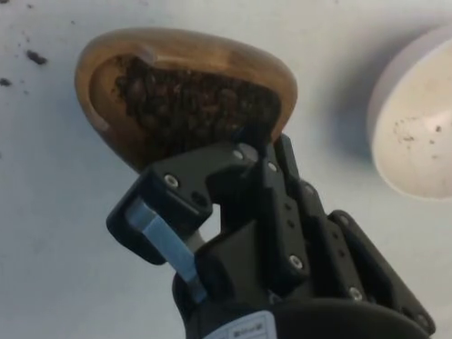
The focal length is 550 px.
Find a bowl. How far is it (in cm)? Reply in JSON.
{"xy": [422, 114], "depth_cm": 39.3}
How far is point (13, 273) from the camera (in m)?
0.447
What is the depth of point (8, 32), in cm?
32.9
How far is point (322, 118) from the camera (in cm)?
38.7
